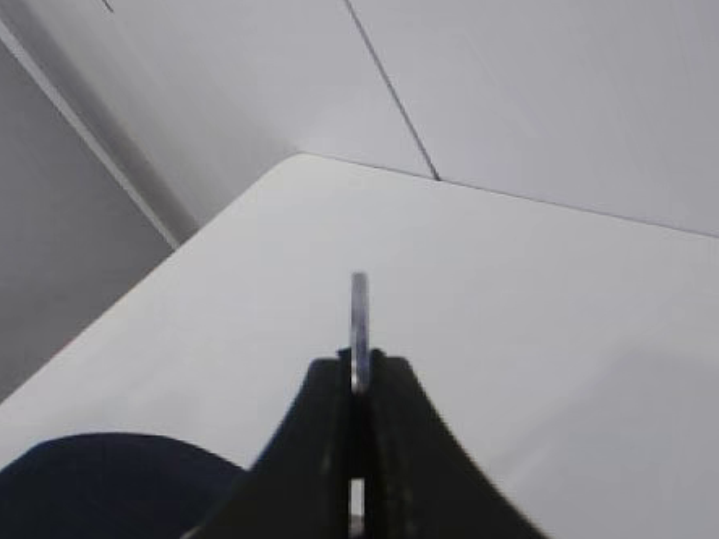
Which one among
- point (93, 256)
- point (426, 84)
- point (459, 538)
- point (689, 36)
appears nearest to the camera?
point (459, 538)

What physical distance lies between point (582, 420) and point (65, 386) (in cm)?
40.0

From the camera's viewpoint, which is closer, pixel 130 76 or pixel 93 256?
pixel 130 76

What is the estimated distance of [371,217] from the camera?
56.8cm

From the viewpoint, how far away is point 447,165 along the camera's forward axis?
55.4cm

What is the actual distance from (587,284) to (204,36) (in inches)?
17.55

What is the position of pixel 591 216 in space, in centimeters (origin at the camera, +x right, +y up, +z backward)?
(13.3, 3.1, -45.5)

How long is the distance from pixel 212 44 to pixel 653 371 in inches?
19.78

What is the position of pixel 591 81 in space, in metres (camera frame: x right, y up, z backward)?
(0.116, 0.094, -0.395)

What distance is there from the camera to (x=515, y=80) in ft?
1.436

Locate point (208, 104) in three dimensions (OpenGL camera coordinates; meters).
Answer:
(-0.156, 0.171, -0.816)

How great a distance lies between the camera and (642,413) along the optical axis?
0.347 m

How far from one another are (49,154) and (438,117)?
0.820 meters

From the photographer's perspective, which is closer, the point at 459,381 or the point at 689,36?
the point at 689,36

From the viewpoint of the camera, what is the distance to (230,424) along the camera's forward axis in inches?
18.71

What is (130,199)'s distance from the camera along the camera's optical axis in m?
1.256

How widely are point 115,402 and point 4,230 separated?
68.9cm

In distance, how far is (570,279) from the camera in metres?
0.427

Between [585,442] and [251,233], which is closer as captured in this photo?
[585,442]

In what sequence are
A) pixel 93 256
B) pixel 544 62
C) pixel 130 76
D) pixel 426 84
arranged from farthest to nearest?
pixel 93 256
pixel 130 76
pixel 426 84
pixel 544 62

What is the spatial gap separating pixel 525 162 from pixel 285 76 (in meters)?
0.246

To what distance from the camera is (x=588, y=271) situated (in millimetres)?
424

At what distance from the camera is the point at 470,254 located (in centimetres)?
48.3
